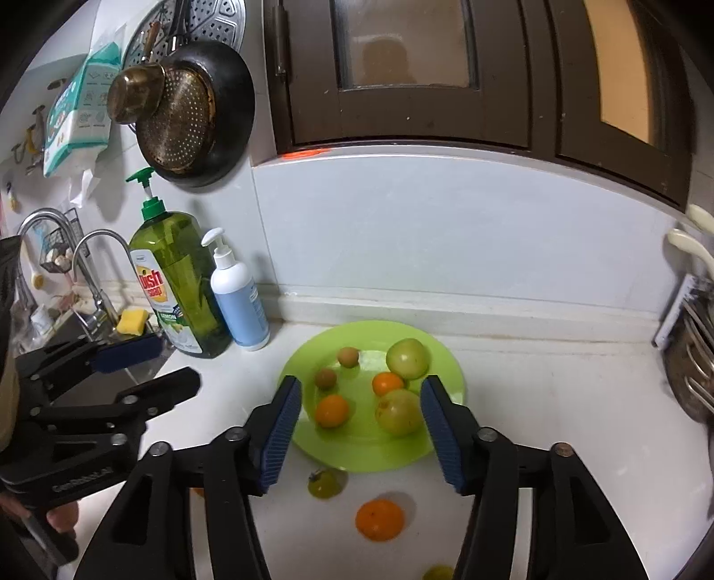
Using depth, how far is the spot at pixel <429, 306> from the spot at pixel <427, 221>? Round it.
approx. 5 inches
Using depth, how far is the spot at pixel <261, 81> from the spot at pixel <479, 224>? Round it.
approx. 14 inches
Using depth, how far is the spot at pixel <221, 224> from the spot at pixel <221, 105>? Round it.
approx. 7 inches
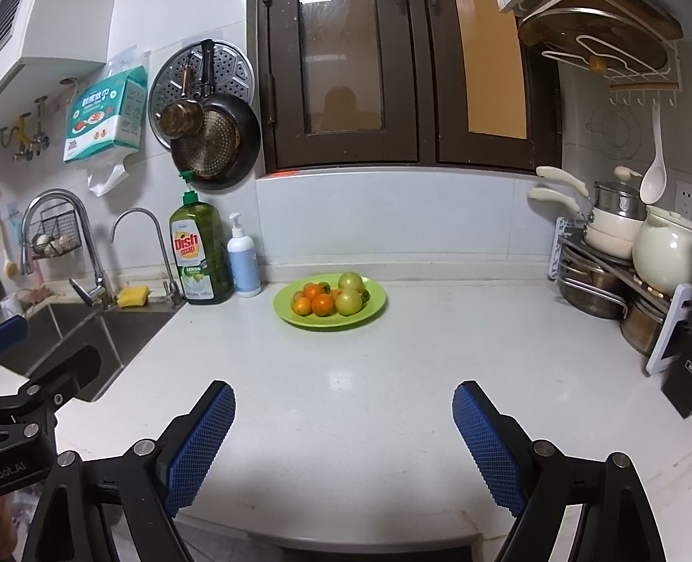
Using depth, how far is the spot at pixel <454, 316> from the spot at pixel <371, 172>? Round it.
approx. 13 inches
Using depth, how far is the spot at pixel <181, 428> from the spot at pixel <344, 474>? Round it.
approx. 10 inches
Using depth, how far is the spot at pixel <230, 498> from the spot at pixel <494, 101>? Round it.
approx. 35 inches
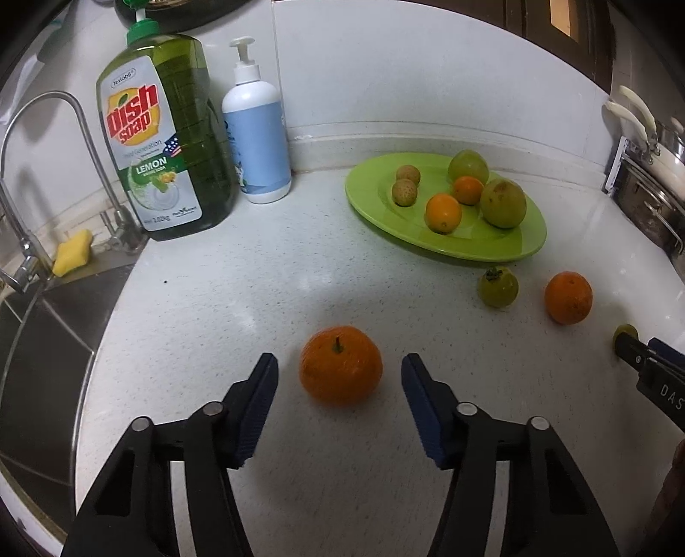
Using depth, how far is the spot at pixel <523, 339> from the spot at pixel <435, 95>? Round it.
approx. 13 inches
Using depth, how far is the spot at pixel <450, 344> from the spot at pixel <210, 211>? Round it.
approx. 10 inches
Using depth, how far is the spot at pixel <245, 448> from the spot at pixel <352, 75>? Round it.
approx. 14 inches
